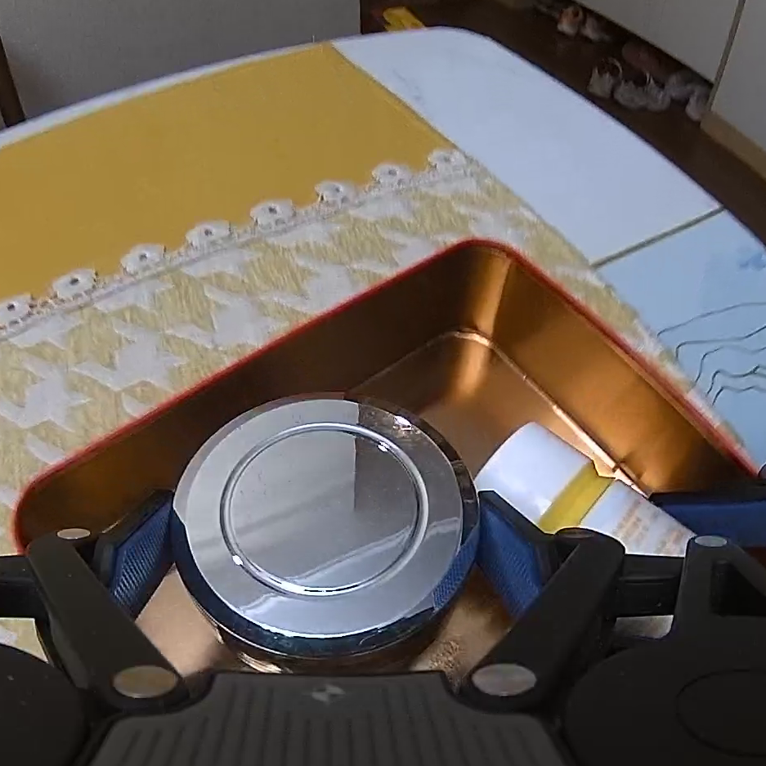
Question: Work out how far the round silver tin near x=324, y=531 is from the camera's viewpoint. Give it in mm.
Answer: 137 mm

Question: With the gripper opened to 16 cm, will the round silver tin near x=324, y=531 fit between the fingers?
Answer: yep

